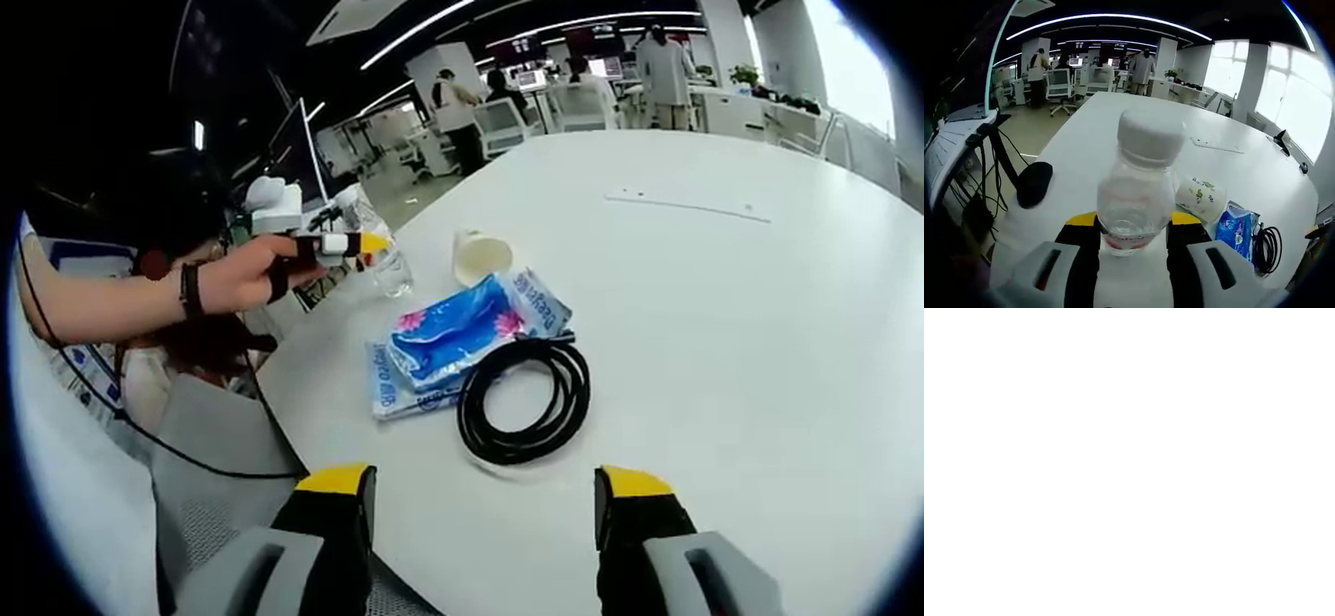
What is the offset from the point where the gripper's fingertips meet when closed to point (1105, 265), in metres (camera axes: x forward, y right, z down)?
(0.005, -0.034, 0.097)

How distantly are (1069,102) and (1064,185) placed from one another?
2834 mm

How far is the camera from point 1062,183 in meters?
0.23

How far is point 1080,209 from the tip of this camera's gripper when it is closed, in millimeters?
115

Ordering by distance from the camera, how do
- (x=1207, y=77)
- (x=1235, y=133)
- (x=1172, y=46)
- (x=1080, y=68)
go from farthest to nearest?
1. (x=1172, y=46)
2. (x=1207, y=77)
3. (x=1080, y=68)
4. (x=1235, y=133)

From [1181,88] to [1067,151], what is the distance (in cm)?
379.2

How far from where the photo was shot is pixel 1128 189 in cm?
6.5

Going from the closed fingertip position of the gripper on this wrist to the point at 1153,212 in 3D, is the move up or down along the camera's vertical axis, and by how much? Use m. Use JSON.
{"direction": "up", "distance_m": 0.017}

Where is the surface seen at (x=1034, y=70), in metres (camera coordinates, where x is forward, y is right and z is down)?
(1.747, -1.944, -1.639)

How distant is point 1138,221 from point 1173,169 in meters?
0.25

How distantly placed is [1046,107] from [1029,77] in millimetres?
865

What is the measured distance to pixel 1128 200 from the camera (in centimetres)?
6.8

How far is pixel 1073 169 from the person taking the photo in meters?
0.26

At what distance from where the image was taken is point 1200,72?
13.061ft

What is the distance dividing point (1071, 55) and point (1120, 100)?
9.795 feet

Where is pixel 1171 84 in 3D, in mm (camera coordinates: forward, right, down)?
(2862, 889, -1636)

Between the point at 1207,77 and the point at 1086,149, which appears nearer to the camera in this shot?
the point at 1086,149

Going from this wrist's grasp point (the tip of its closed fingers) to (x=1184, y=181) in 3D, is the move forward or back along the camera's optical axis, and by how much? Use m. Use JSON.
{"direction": "forward", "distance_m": 0.082}

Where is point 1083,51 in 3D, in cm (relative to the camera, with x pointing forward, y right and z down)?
(234.2, -117.1, -239.9)

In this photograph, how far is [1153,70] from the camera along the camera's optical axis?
236.6cm

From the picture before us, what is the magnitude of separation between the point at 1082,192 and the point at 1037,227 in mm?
106

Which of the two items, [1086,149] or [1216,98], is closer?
[1086,149]

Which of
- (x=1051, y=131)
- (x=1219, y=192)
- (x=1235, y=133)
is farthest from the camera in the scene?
(x=1051, y=131)

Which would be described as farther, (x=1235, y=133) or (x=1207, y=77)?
(x=1207, y=77)

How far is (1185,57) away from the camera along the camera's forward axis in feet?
15.71

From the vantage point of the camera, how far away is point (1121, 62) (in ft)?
8.67

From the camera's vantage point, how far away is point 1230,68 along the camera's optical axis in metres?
2.51
